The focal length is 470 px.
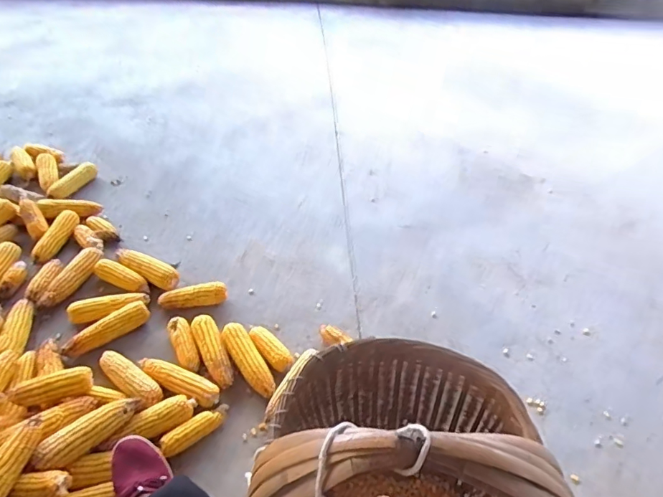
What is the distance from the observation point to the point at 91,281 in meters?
1.139

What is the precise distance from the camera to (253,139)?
176.4 cm

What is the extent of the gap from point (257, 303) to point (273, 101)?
119.3 cm

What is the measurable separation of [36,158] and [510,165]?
63.30 inches

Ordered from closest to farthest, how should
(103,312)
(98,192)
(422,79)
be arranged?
(103,312) → (98,192) → (422,79)

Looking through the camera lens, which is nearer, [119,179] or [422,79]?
[119,179]

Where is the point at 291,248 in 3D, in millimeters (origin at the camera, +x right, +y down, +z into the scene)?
(-111, 0, 1304)

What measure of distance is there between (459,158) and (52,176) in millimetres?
1394

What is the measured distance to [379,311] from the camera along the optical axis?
1.150 meters

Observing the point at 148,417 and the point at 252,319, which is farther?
the point at 252,319

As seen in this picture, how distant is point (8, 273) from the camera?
3.610ft

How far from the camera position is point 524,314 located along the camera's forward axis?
1184mm

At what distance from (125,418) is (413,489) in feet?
1.730

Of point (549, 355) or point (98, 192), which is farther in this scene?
point (98, 192)

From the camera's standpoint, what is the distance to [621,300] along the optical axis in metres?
1.237

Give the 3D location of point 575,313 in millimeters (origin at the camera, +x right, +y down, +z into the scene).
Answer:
(607, 163, 1197)

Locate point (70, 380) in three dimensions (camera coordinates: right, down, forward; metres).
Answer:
(-0.482, 0.244, 0.849)

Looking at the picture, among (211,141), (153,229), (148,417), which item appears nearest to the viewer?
(148,417)

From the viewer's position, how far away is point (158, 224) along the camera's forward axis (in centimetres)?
135.1

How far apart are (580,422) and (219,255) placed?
3.040 feet

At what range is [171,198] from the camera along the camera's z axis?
4.825ft

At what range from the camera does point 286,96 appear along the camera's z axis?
6.912 ft

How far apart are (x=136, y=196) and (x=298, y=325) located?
2.475 feet
